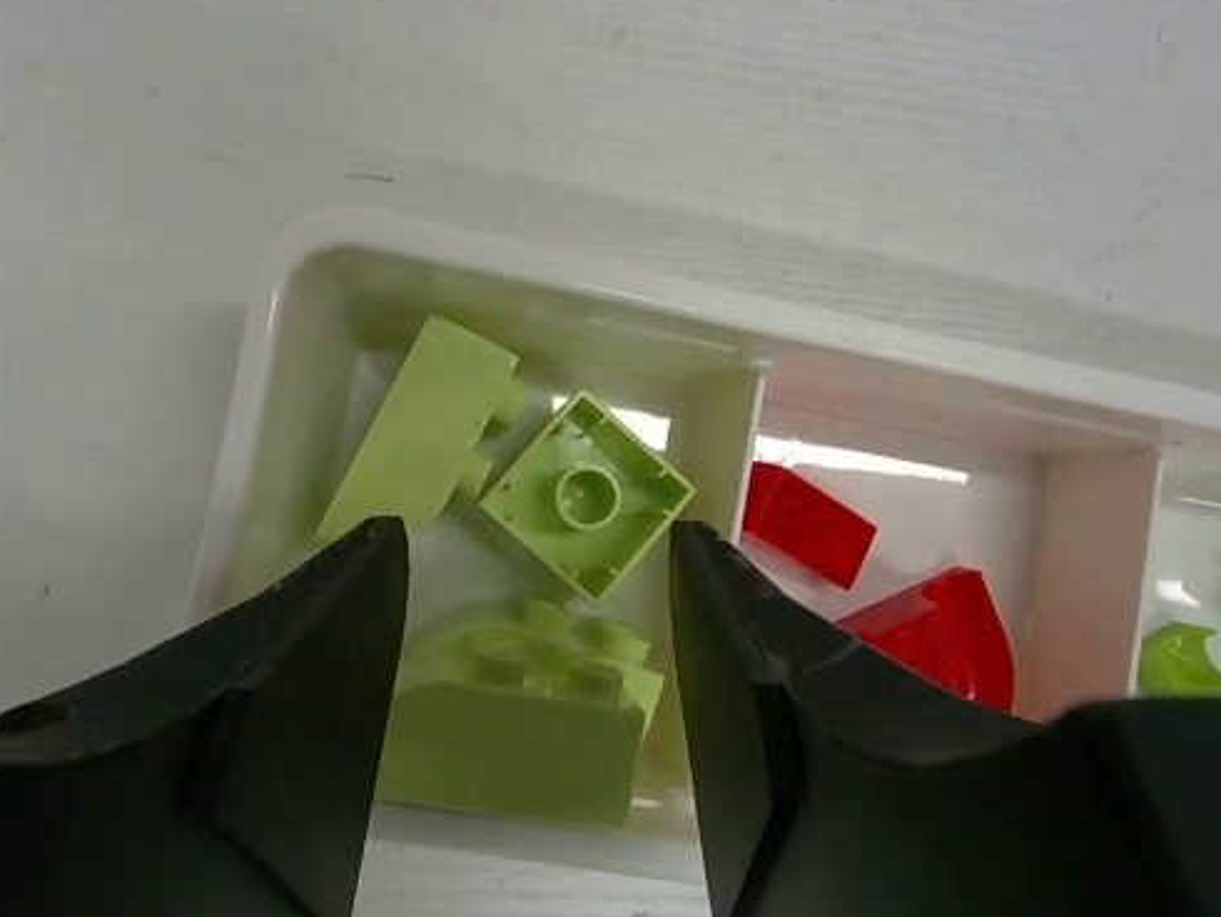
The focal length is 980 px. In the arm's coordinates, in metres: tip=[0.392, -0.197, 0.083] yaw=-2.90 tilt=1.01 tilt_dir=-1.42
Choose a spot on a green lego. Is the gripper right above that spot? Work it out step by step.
Green lego: pixel (586, 497)
Where the gripper would land: (529, 541)
Offset right in the image ≈ 0.012 m
Offset up in the image ≈ 0.009 m
Image right, in the arm's axes = (cos(yaw), sin(yaw)) = (cos(-2.90), sin(-2.90)) = (-0.971, -0.239)
Image up, in the arm's axes = (-sin(yaw), cos(yaw)) = (0.239, -0.971)
Move = offset right × image right + offset up × image up = 0.012 × (-0.971, -0.239) + 0.009 × (0.239, -0.971) = (-0.010, -0.012) m
Goal = tip + move = (0.392, -0.197) + (-0.010, -0.012) = (0.382, -0.209) m
Length of the move = √((-0.010)² + (-0.012)²) = 0.016 m
Lined up (within 0.02 m)? 0.016 < 0.02, so yes
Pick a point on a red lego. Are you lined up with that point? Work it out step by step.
Red lego: pixel (791, 514)
Where the gripper would land: (529, 541)
Offset right in the image ≈ 0.056 m
Offset up in the image ≈ 0.006 m
Image right, in the arm's axes = (cos(yaw), sin(yaw)) = (cos(-2.90), sin(-2.90)) = (-0.971, -0.239)
Image up, in the arm's axes = (-sin(yaw), cos(yaw)) = (0.239, -0.971)
Move = offset right × image right + offset up × image up = 0.056 × (-0.971, -0.239) + 0.006 × (0.239, -0.971) = (-0.053, -0.019) m
Goal = tip + move = (0.392, -0.197) + (-0.053, -0.019) = (0.339, -0.216) m
Length of the move = √((-0.053)² + (-0.019)²) = 0.056 m
Lined up (within 0.02 m)? 0.056 ≥ 0.02, so no
